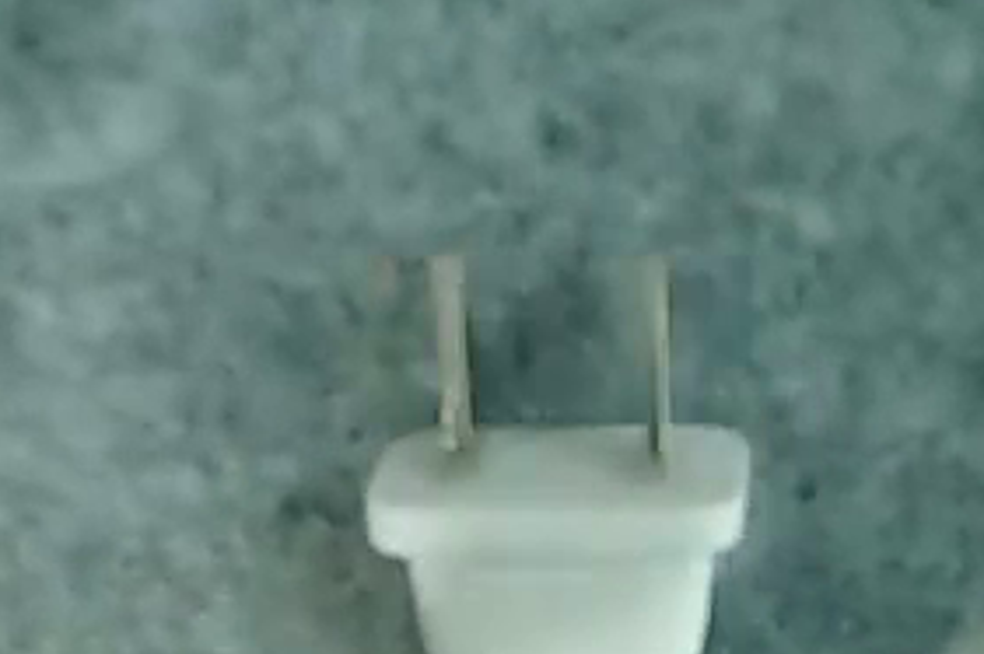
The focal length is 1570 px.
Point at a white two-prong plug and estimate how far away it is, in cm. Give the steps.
Pixel: (558, 547)
Endpoints: (371, 543), (707, 632)
Size in the image = √((707 - 371)² + (632 - 543)²) = 348 px
Actual size ≈ 2.2 cm
Depth = focal length · actual size / size in the image = 1570 · 2.2 / 348 = 9.9 cm
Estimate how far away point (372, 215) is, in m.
0.100
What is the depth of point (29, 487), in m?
0.105
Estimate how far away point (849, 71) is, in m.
0.099
